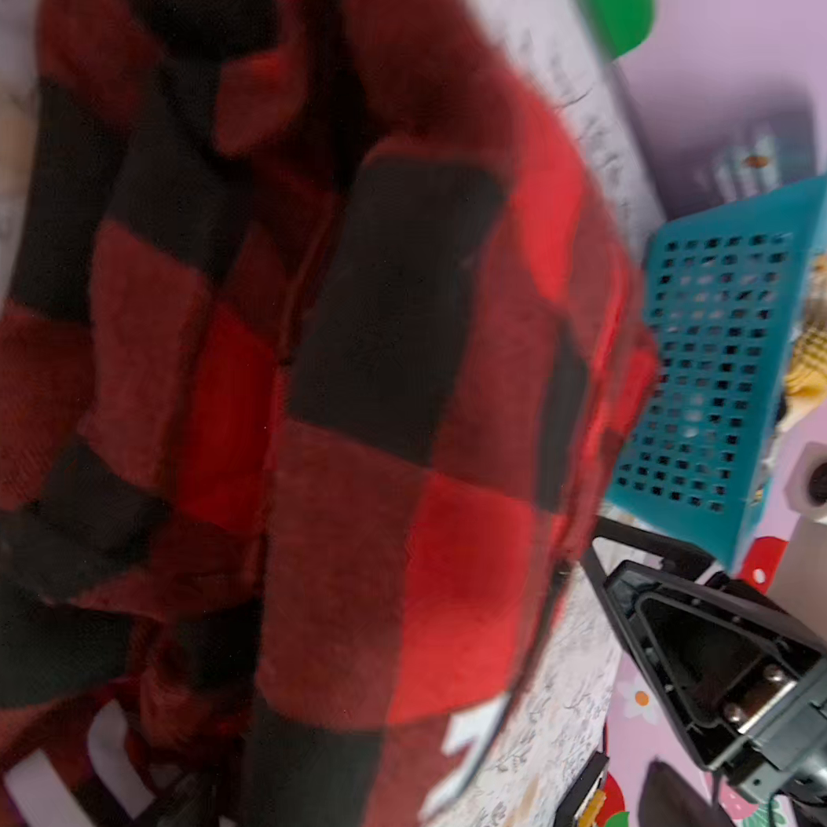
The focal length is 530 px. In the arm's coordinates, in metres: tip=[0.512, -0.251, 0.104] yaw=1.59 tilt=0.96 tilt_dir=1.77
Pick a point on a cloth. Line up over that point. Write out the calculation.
Cloth: pixel (199, 335)
Where the gripper would land: (164, 615)
Gap right in the picture ≈ -0.002 m
Gap up in the picture ≈ 0.070 m
Picture right, in the arm's axes = (cos(yaw), sin(yaw)) = (cos(1.59), sin(1.59)) = (-0.019, 1.000)
Picture up, in the arm's axes = (-sin(yaw), cos(yaw)) = (-1.000, -0.019)
Move = gap right × picture right + gap up × picture up = -0.002 × (-0.019, 1.000) + 0.070 × (-1.000, -0.019) = (-0.070, -0.003) m
New position = tip + move = (0.512, -0.251) + (-0.070, -0.003) = (0.442, -0.254) m
Distance to move = √((-0.070)² + (-0.003)²) = 0.070 m
Lined up to begin with (within 0.02 m)? 0.070 ≥ 0.02, so no
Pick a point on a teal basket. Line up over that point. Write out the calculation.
Teal basket: pixel (733, 257)
Where the gripper would land: (164, 615)
Gap right in the picture ≈ 0.346 m
Gap up in the picture ≈ 0.097 m
Picture right, in the arm's axes = (cos(yaw), sin(yaw)) = (cos(1.59), sin(1.59)) = (-0.019, 1.000)
Picture up, in the arm's axes = (-sin(yaw), cos(yaw)) = (-1.000, -0.019)
Move = gap right × picture right + gap up × picture up = 0.346 × (-0.019, 1.000) + 0.097 × (-1.000, -0.019) = (-0.104, 0.344) m
New position = tip + move = (0.512, -0.251) + (-0.104, 0.344) = (0.408, 0.093) m
Distance to move = √((-0.104)² + 0.344²) = 0.359 m
Lined up to begin with (within 0.02 m)? 0.359 ≥ 0.02, so no
